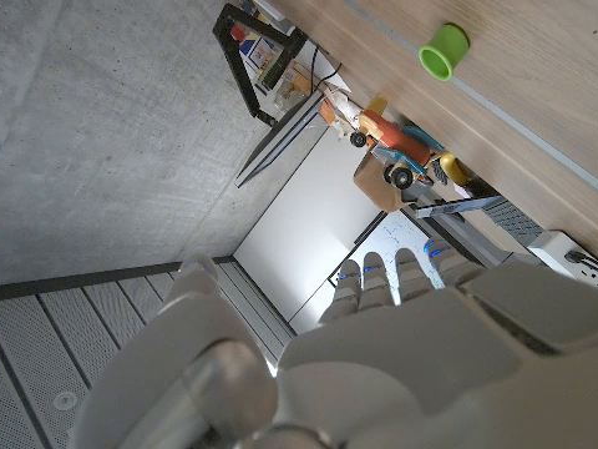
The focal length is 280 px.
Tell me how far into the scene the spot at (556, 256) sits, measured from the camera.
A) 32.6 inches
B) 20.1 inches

B

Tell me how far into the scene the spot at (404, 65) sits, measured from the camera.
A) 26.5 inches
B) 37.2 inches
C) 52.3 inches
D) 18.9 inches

D

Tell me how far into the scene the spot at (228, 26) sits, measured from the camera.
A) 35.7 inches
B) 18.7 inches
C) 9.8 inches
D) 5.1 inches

A

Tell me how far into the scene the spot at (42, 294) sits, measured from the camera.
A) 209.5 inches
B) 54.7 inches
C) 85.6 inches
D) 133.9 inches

B

